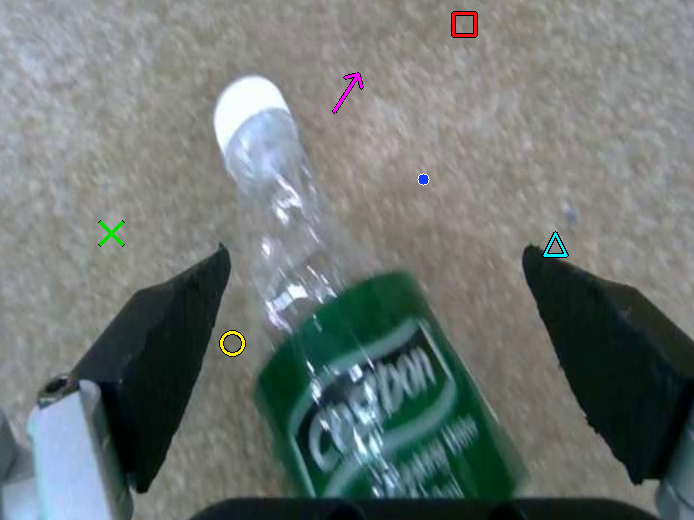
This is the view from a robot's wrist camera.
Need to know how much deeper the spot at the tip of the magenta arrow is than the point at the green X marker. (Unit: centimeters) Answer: 3.7
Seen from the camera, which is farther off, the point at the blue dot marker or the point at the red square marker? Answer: point at the red square marker
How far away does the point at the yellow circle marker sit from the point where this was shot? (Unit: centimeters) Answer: 15.0
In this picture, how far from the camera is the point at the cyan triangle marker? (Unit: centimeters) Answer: 17.2
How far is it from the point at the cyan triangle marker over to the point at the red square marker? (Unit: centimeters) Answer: 11.4
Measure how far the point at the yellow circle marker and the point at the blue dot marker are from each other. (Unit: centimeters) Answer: 10.8
